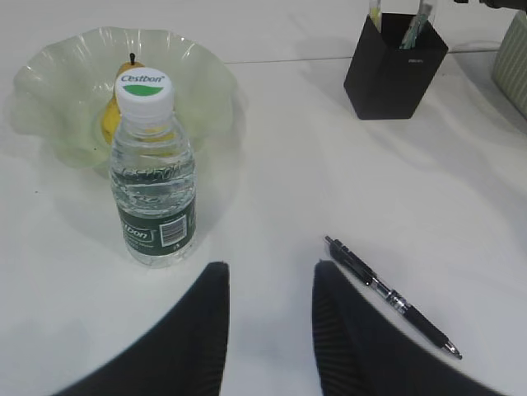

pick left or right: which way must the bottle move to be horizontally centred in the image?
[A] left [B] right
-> [B]
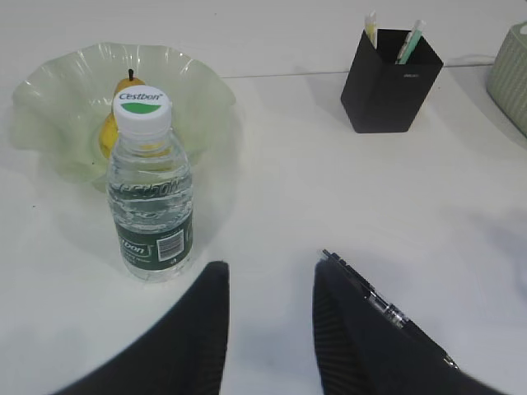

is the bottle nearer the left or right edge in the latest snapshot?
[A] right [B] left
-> [B]
